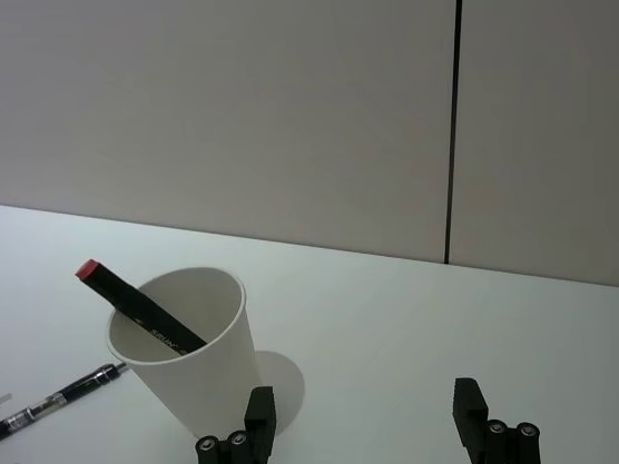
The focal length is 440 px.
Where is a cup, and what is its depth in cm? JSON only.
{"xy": [204, 384], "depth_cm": 27.1}
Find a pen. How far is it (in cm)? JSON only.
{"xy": [127, 299], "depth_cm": 28.0}
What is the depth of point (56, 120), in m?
0.506
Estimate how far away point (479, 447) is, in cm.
14.7
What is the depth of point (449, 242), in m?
0.450
